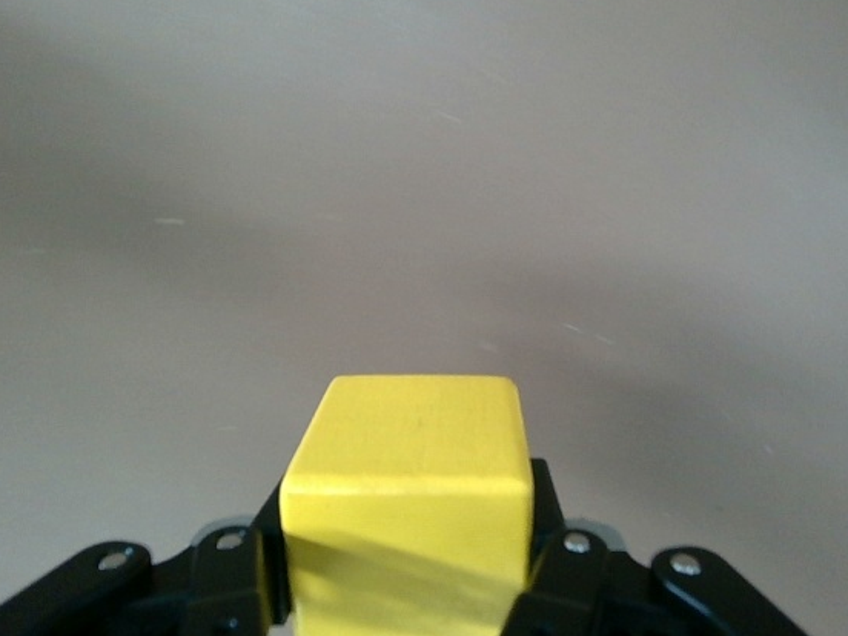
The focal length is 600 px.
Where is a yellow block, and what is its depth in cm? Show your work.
Pixel: (406, 498)
Edge pixels: (280, 508), (530, 508)
Size in pixels = 530 - 280 = 250 px
Real size: about 4.9 cm
Distance from the camera = focal length * real size / size in pixels = 600 * 4.9 / 250 = 11.8 cm
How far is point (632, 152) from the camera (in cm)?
35.1
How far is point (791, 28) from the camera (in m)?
0.328
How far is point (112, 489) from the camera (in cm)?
43.9
